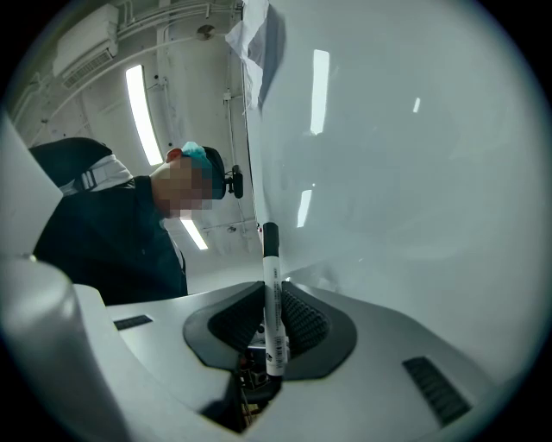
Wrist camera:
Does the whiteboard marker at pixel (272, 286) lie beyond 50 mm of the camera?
Yes.
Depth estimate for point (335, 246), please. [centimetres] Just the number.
11.7
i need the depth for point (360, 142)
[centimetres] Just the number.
6.6
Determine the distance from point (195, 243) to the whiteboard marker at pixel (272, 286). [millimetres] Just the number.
3451
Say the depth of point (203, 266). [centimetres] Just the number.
348.7
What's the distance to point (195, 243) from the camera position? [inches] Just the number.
113.4
